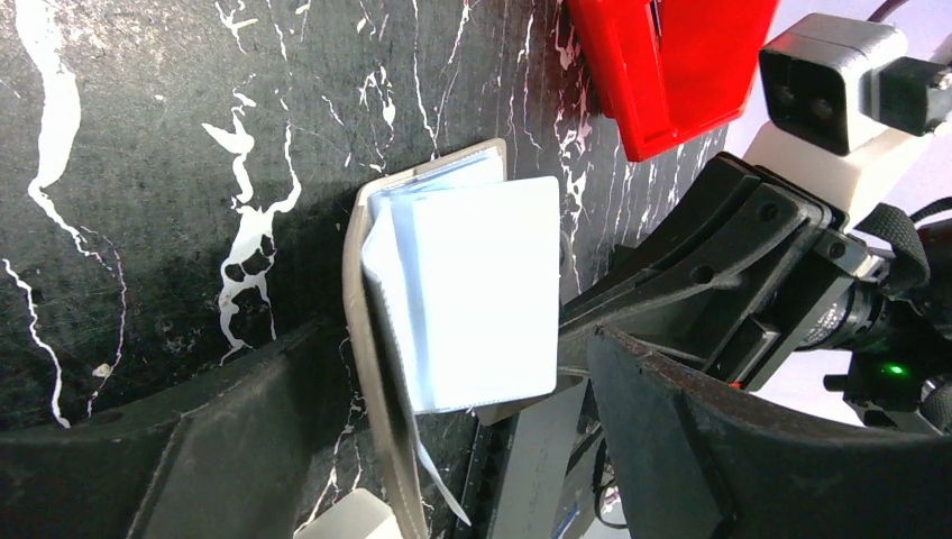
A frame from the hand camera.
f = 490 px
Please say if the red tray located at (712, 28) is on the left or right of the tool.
Right, as far as I can tell.

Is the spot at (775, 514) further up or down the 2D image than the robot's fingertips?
The spot at (775, 514) is further down in the 2D image.

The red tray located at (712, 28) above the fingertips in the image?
Yes.

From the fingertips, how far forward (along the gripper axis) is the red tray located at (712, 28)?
It's 235mm.

